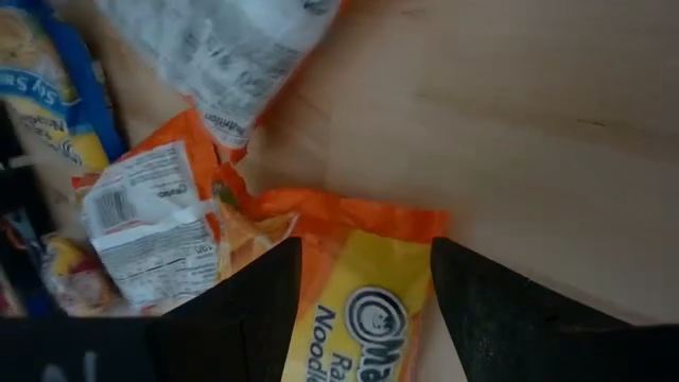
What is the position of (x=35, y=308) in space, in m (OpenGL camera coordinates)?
(-0.413, -0.154, -0.458)

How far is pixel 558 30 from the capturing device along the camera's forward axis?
9.4cm

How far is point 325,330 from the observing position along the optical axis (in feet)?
0.461

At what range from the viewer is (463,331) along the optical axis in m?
0.086

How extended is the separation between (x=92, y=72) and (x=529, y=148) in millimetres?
257

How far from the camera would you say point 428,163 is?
12.9 cm

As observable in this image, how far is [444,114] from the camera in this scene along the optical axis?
0.119 metres

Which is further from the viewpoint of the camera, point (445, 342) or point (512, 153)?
point (445, 342)

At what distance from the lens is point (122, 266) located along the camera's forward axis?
0.227 m

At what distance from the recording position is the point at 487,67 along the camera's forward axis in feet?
0.350

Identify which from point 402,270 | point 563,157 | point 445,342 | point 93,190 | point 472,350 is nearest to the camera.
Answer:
point 472,350

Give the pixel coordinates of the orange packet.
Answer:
(361, 319)

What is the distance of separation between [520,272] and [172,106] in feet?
0.649

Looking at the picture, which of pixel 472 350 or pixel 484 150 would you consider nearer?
pixel 472 350

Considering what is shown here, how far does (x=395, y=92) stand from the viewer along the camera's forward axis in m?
0.126

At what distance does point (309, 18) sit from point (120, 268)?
212 mm

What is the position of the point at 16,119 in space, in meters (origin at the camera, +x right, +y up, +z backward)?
(-0.355, 0.082, -0.371)

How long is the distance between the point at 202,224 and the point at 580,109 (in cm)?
19.0
